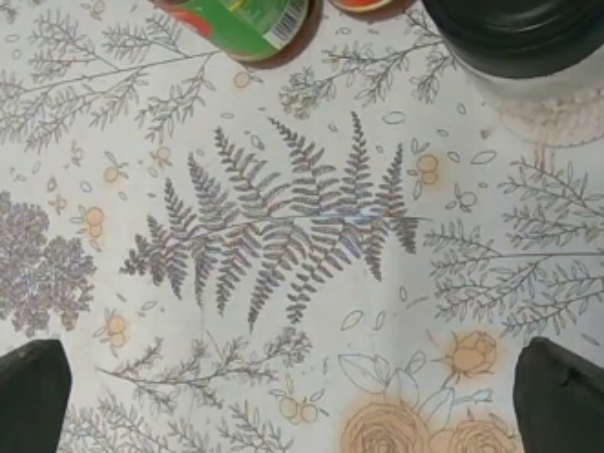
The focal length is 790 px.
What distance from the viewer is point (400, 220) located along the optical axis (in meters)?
0.35

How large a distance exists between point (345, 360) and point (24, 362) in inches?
9.29

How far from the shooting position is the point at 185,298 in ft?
1.27

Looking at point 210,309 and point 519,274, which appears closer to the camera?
point 519,274

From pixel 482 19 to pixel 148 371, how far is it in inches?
9.58

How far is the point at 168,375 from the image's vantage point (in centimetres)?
38.5

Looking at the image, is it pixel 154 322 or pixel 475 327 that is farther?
pixel 154 322

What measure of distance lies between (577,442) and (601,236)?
21.4 centimetres

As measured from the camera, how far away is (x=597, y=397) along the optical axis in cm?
10.7

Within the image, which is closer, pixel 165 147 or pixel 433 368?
pixel 433 368

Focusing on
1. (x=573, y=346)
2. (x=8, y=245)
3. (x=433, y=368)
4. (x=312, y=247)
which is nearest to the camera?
(x=573, y=346)

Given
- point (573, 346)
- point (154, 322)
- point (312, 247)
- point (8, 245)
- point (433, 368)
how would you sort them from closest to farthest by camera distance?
point (573, 346) < point (433, 368) < point (312, 247) < point (154, 322) < point (8, 245)

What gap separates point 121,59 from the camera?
1.401 ft

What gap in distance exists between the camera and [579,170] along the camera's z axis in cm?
31.8

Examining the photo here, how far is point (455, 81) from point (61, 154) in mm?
220

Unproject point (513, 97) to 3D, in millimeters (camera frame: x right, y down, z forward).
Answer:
(71, -43, 269)

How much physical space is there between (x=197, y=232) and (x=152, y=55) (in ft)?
0.33

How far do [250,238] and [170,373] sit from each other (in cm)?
7.8

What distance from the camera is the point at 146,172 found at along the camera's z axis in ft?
1.34

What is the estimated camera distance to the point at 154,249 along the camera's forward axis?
40.0cm

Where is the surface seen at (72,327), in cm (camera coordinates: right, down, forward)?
(-12.2, 5.4, 41.6)

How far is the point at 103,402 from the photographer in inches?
15.75

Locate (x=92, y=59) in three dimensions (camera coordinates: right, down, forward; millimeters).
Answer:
(-116, -92, 436)
